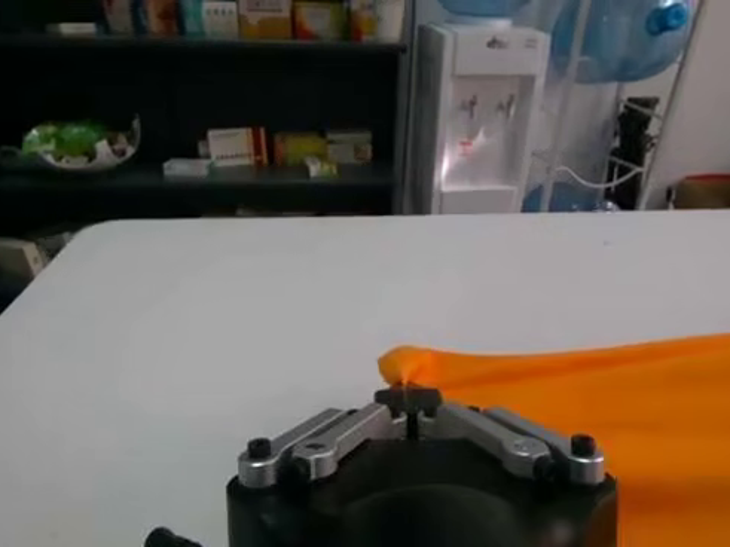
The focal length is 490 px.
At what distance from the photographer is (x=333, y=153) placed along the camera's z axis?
1611 mm

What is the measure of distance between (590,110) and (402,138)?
2.421 feet

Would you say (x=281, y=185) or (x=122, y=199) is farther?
(x=122, y=199)

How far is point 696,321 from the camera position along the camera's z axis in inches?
12.86

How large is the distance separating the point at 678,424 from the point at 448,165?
4.073 feet

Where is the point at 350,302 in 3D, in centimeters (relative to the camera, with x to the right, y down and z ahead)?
(-1.0, 2.1, 34.8)

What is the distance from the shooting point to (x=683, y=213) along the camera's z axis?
1.573 feet

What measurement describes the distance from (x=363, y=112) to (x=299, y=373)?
4.873ft

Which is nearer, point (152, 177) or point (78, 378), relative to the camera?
point (78, 378)

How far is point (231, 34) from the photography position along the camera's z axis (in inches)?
56.24

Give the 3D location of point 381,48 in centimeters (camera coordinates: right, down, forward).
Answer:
(4.5, -61.0, 132.5)

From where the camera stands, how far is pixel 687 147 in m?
1.872

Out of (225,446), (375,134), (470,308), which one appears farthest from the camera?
(375,134)

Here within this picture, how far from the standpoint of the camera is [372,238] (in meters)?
0.429

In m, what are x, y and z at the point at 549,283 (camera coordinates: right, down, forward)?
(0.142, 0.007, 0.370)

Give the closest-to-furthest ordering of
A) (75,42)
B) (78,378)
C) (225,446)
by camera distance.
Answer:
(225,446) < (78,378) < (75,42)

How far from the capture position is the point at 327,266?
15.29 inches

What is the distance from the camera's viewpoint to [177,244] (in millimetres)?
419

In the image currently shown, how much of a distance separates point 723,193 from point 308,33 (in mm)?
1693

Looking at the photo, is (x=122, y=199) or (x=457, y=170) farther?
(x=122, y=199)

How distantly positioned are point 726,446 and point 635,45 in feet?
4.319

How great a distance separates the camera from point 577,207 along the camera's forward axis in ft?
5.401

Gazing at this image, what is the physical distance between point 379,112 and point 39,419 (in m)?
1.537
